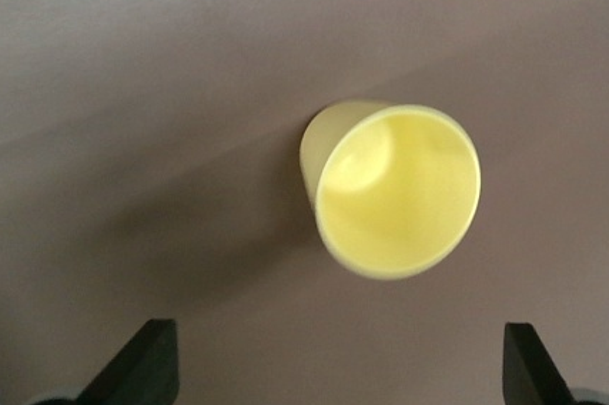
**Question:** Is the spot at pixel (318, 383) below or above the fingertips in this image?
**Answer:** below

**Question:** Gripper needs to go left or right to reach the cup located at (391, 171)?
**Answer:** right

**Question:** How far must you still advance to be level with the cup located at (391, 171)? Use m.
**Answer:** 0.142 m

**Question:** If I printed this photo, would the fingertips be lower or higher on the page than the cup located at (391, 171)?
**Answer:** lower

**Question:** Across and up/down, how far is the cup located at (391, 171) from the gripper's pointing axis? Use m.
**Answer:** 0.017 m to the right / 0.022 m up

